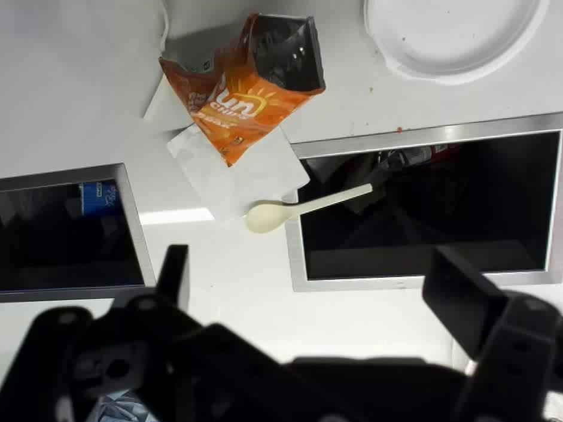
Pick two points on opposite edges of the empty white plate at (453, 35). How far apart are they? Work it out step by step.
Real span ≈ 13.1 cm
Opposite edges: (374, 42), (527, 42)
Span in the image = 527 - 374 = 153 px
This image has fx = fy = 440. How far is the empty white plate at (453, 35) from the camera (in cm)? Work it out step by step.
Distance from the camera = focal length · real span / span in the image = 440 · 13.1 / 153 = 37.7 cm
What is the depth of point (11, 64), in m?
0.512
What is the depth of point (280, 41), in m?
0.413
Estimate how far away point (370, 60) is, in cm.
42.7
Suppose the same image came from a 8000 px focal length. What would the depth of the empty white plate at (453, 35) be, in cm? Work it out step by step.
Distance from the camera = focal length · real span / span in the image = 8000 · 13.1 / 153 = 685.0 cm
